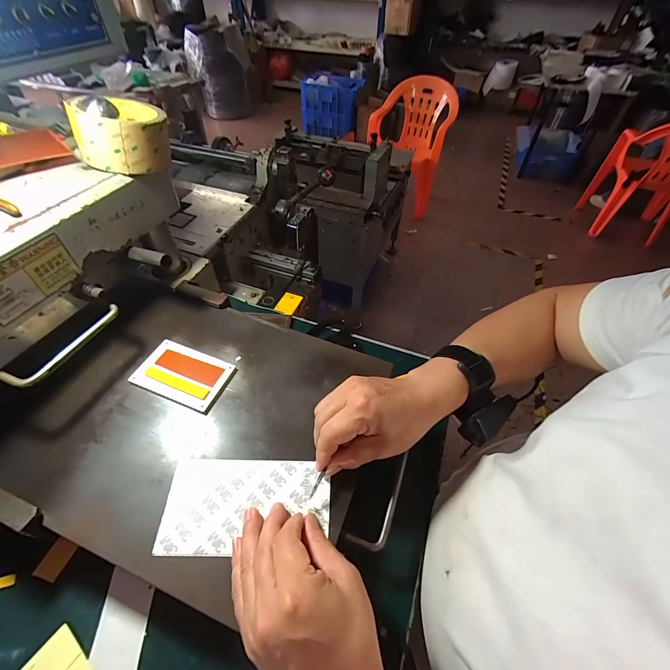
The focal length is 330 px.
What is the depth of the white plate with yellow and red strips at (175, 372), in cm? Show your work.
Opposite edges: (143, 361), (220, 393)
Actual span ≈ 9.7 cm
Span in pixels = √((220 - 143)² + (393 - 361)²) = 83 px
Distance from the camera = focal length × actual span / span in pixels = 330 × 9.7 / 83 = 38.6 cm
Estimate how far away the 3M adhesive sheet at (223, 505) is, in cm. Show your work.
Opposite edges: (163, 510), (330, 509)
Actual span ≈ 15.5 cm
Span in pixels = √((330 - 163)² + (510 - 509)²) = 167 px
Distance from the camera = focal length × actual span / span in pixels = 330 × 15.5 / 167 = 30.6 cm
